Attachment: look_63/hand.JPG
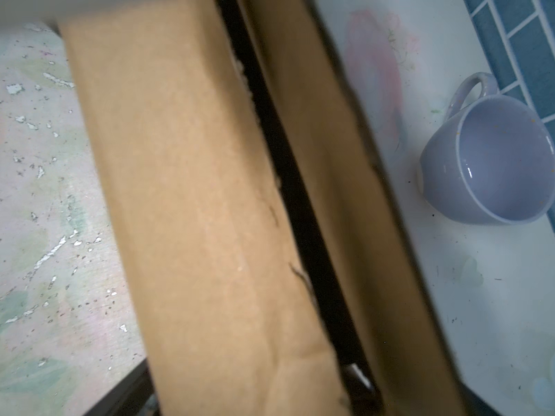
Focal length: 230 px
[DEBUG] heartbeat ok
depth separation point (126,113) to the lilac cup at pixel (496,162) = 0.20 m
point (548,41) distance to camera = 0.30 m
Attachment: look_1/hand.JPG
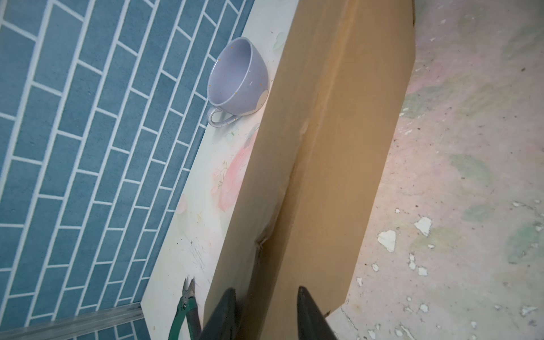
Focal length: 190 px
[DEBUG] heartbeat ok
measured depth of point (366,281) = 0.21 m
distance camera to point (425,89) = 0.21 m
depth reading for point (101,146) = 0.39 m
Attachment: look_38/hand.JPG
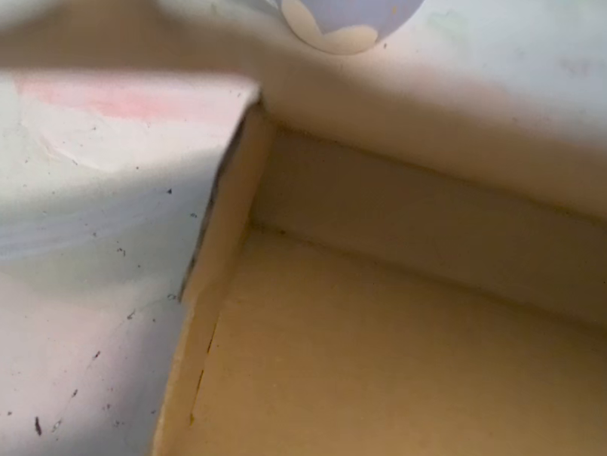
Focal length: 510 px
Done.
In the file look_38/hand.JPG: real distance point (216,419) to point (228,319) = 0.04 m
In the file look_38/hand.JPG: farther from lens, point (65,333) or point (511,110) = point (511,110)
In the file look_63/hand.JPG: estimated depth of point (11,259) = 0.20 m
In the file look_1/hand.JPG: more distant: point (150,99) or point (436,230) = point (150,99)
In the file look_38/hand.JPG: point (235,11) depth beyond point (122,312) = 0.17 m
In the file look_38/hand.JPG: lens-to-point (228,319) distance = 0.22 m
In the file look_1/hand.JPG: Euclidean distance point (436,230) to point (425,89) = 0.14 m
